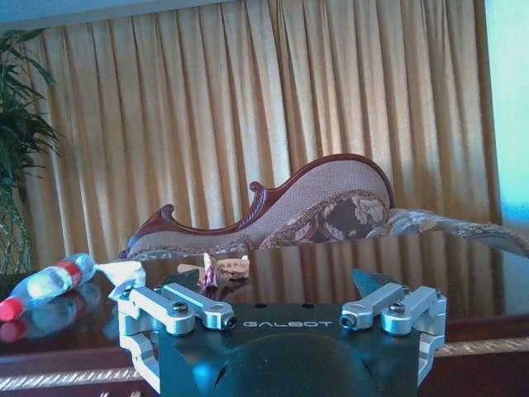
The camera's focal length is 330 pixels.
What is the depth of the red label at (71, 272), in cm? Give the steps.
Physical size ≈ 5.1 cm
Edges: (62, 260), (79, 282)
Size in pixels = √((79 - 62)² + (282 - 260)²) = 28 px
Depth = focal length · physical size / size in pixels = 330 · 5.1 / 28 = 60.1 cm
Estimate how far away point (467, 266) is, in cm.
51.7
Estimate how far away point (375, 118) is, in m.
2.465
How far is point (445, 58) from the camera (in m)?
2.423
